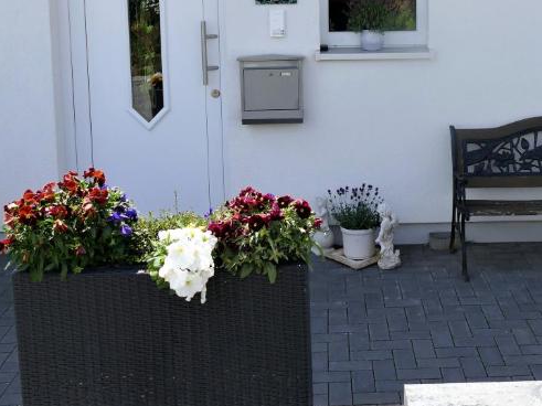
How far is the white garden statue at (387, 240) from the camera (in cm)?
573.8
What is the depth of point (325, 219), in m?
6.06
